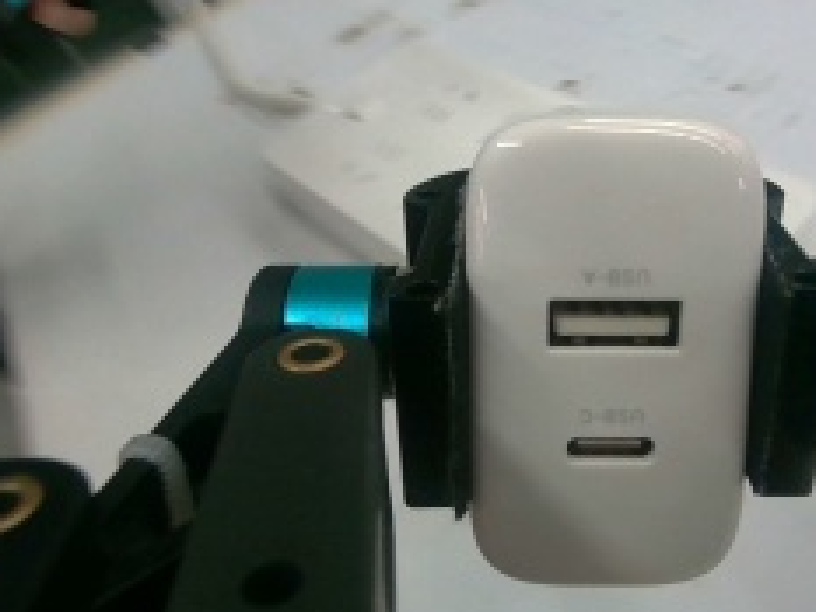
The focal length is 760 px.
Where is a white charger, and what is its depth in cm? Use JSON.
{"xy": [614, 215], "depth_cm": 8.6}
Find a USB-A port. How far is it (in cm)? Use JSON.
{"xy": [590, 319], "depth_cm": 8.9}
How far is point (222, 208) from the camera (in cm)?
35.3
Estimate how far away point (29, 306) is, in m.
0.347
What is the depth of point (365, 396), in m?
0.069
